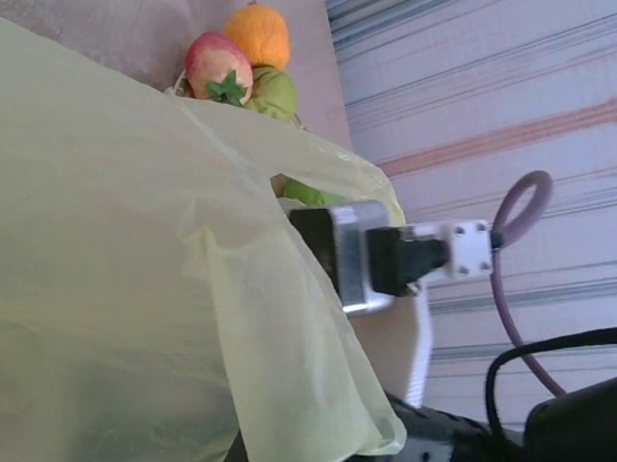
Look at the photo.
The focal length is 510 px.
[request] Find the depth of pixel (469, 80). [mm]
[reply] roughly 757 millimeters
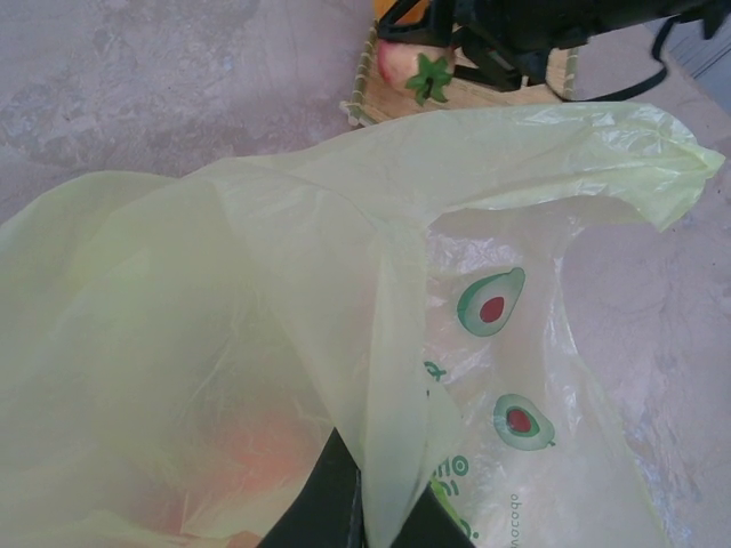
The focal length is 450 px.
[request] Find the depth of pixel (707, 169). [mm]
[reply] roughly 178 millimeters
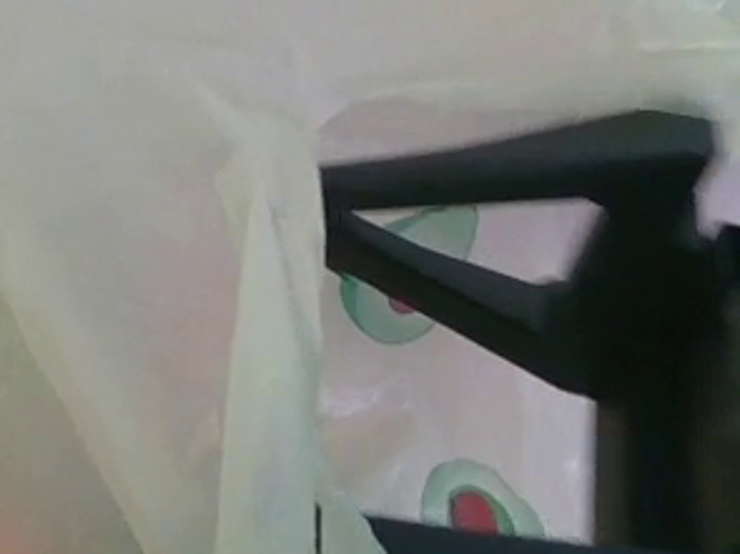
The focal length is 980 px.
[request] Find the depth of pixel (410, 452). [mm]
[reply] roughly 366 millimeters
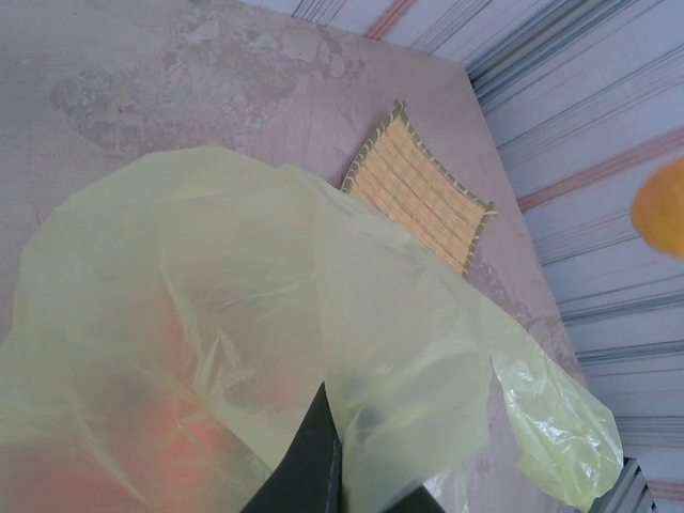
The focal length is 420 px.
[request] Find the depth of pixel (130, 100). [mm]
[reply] roughly 350 millimeters
